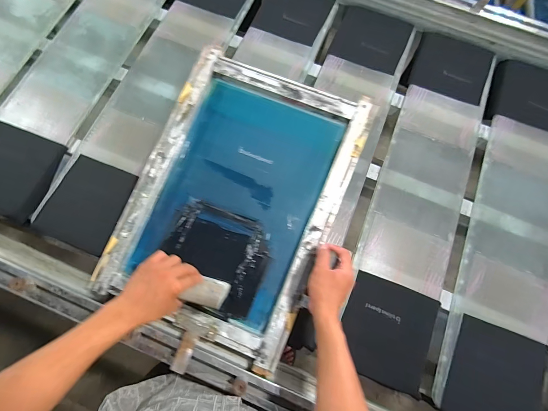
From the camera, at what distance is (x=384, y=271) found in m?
0.61

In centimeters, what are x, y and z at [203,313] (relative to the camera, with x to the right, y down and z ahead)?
(-13.4, 20.4, 52.0)

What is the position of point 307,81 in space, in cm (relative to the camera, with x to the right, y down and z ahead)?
(8.2, -31.6, 75.5)

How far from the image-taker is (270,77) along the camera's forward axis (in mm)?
600

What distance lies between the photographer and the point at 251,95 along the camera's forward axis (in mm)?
620

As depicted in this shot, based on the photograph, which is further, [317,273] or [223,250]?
[223,250]

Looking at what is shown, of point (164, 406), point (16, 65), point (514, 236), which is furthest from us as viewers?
point (16, 65)

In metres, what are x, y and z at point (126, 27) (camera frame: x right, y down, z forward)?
(-0.390, -0.465, 0.757)

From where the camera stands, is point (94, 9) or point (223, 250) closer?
point (223, 250)

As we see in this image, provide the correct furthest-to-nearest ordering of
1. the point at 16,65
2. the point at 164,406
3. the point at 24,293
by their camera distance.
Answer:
the point at 16,65, the point at 24,293, the point at 164,406

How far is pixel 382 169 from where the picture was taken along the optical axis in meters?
0.68

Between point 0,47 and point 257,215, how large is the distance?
0.79 meters

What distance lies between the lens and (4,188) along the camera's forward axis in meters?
0.58

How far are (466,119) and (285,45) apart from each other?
0.48m

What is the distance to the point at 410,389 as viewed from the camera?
540mm

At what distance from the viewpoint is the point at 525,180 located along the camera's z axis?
65.0 cm

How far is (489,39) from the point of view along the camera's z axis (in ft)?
2.65

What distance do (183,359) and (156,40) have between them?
29.81 inches

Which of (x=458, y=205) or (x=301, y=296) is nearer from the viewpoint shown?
(x=301, y=296)

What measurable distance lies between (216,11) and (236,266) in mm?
689

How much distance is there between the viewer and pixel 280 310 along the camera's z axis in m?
0.52

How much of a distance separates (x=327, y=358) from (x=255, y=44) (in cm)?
73.8

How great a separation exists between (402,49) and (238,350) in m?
0.81
